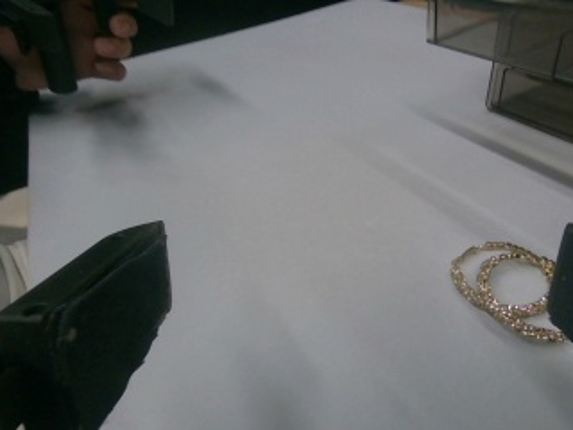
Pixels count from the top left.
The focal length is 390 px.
So how far is the spot at (416, 344) from the spot at (183, 122)?
A: 6.4 in
B: 10.7 in
B
Of the spot at (183, 122) and the spot at (525, 267), which lies nearer to the camera?
A: the spot at (525, 267)
B: the spot at (183, 122)
A
What is the distance between the camera and the spot at (6, 251)?
A: 35.0 in
B: 18.4 in
C: 9.7 in
C
Using depth, how far is the spot at (525, 267) from the spot at (341, 72)?
A: 10.9 in
B: 20.4 in
C: 5.9 in
D: 3.1 in
A
Checking: how far is the spot at (341, 72) from my camera right now?
A: 15.2 in
B: 10.2 in
C: 6.8 in
D: 4.6 in
A
